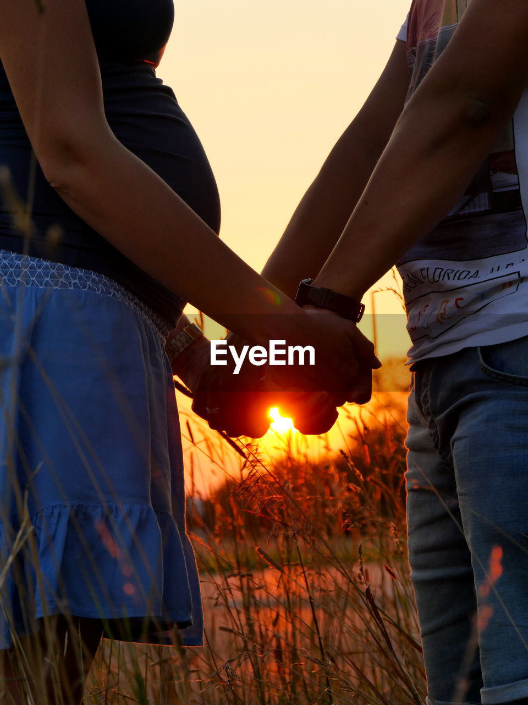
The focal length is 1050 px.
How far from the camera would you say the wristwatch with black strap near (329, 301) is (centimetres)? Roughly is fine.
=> 105 centimetres
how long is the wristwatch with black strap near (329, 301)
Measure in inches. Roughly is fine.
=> 3 inches
